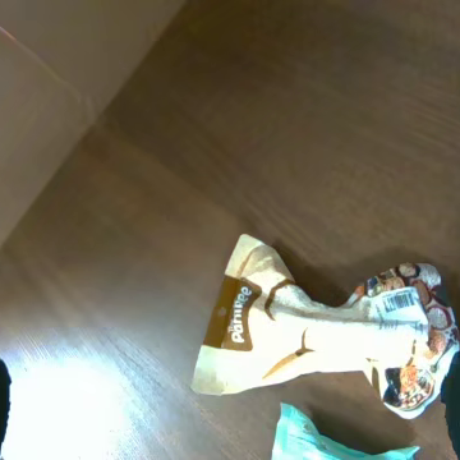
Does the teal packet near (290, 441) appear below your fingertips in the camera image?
Yes.
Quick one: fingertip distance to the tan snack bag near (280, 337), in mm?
274 mm.
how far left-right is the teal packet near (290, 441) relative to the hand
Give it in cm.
4.1 cm to the right.
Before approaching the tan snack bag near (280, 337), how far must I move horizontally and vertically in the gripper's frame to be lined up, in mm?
34 mm to the right and 169 mm down.
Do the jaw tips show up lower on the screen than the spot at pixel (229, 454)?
No.
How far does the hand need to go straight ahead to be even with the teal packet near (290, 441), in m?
0.159 m.
